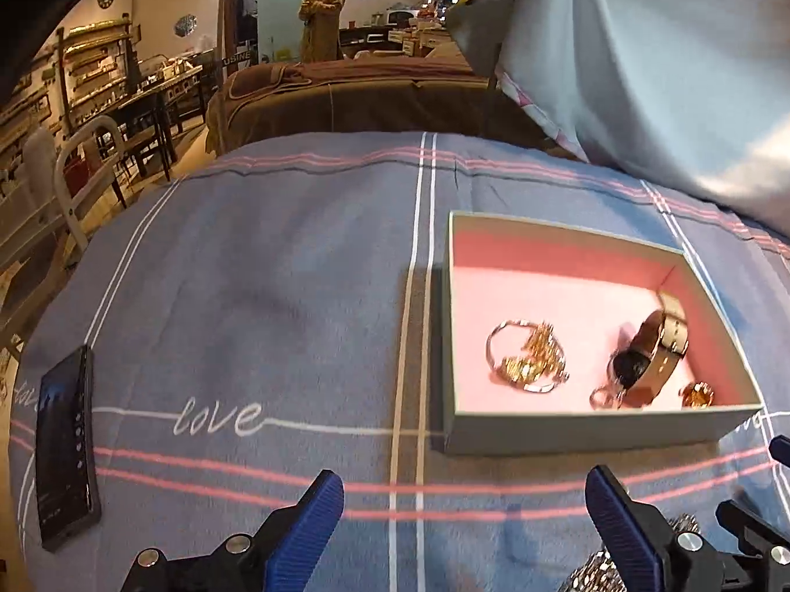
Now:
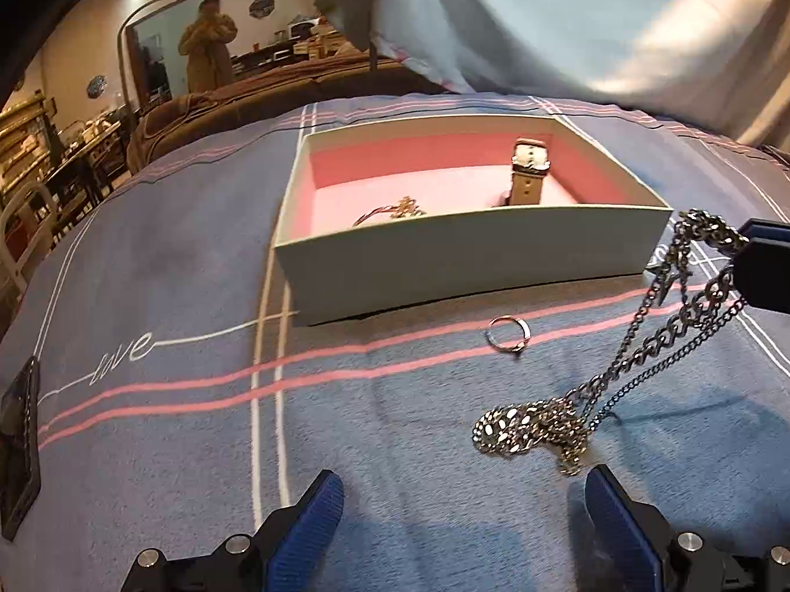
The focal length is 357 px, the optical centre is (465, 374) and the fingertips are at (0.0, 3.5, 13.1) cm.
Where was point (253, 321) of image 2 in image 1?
[387, 430]
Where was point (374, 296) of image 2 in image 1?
[518, 449]
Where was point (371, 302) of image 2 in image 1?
[512, 451]
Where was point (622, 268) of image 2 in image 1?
[705, 437]
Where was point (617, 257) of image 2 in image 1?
[707, 435]
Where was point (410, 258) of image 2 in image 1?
[564, 436]
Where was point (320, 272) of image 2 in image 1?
[485, 434]
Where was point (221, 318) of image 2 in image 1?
[346, 412]
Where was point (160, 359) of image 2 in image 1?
[276, 445]
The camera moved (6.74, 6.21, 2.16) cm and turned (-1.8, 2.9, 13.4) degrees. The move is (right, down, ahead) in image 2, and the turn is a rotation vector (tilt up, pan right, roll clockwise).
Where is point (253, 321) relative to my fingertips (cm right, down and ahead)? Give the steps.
Same point in image 1: (387, 430)
Lens distortion: too large to triangulate
Depth by eye ≈ 16.2 cm
Right of the camera ≈ -11.1 cm
Down from the camera ≈ -2.8 cm
From the fingertips = (right, down, depth) − fingertips = (-11.1, -2.8, 16.2) − (0.0, 3.5, 13.1) = (-11.1, -6.3, 3.1) cm
If I closed now, would that point be between the fingertips? no
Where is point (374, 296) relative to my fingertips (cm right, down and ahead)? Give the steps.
Same point in image 1: (518, 449)
Lens distortion: small
Corrected for the turn = (518, 449) rotated by (1.8, -2.9, -13.4) degrees = (514, 425)
Shift in x = 514 − 374 = 140 px
Pixels from centre = 514 − 465 = 49 px
Depth = (focal length × move right − pixels from centre × move ahead) ÷ shift = (357 × 6.74 − 49 × 2.16) ÷ 140 = (2406.18 − 105.84) ÷ 140 = 2300.34 ÷ 140 = 16.4 cm
Right of the camera ≈ -4.3 cm
Down from the camera ≈ -3.7 cm
From the fingertips = (right, down, depth) − fingertips = (-4.3, -3.7, 16.4) − (0.0, 3.5, 13.1) = (-4.3, -7.2, 3.3) cm
If I closed now, would that point be between the fingertips? no
